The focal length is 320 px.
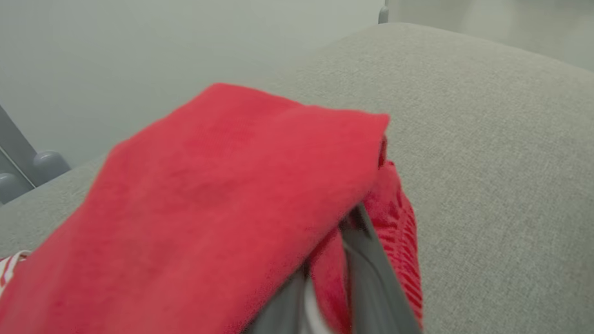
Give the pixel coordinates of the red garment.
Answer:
(194, 210)

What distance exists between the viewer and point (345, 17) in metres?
0.866

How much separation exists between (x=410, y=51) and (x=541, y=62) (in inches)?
6.94

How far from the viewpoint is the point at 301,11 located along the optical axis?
0.754 meters

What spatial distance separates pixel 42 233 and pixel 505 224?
1.100 feet

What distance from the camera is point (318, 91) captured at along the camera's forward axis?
0.360 m

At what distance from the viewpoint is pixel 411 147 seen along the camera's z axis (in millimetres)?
275

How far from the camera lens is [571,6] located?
2.097 m

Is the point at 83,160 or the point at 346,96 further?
the point at 83,160

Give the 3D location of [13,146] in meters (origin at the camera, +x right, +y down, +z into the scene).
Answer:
(-0.435, -0.032, 0.492)

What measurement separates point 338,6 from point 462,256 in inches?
31.41

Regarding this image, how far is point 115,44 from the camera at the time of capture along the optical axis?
0.524m

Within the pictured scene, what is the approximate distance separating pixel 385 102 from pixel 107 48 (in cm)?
45.6

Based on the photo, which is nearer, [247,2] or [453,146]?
[453,146]

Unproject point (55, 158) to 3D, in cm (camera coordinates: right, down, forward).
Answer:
(-39.9, -1.4, 53.4)

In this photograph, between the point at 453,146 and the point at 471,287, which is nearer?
the point at 471,287

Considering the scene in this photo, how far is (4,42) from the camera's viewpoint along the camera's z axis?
16.94 inches

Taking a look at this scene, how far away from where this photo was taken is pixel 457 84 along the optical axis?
0.357m
